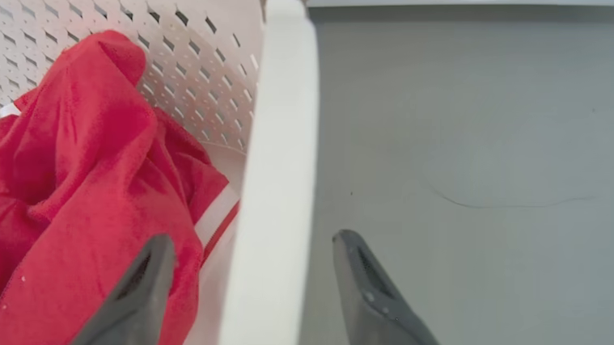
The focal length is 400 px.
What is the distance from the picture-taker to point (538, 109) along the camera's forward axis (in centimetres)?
22.6

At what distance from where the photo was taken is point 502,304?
199 mm

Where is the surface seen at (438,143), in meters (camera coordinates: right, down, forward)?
(0.070, -0.015, 0.224)

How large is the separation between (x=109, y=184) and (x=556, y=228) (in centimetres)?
20.6

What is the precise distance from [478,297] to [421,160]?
0.073 meters

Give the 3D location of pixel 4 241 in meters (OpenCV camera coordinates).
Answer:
(-0.098, 0.023, 0.113)

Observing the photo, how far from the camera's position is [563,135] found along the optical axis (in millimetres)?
221

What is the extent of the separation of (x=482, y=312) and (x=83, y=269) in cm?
17.8

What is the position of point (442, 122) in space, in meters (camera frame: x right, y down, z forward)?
(0.073, -0.027, 0.227)

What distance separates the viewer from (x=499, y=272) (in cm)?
20.3

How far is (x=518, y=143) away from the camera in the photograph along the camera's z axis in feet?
0.726

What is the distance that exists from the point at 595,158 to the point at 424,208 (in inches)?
3.49

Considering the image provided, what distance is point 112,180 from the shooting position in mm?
114

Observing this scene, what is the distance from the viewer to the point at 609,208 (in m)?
0.209

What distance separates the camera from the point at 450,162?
0.723ft

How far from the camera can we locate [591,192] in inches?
8.33
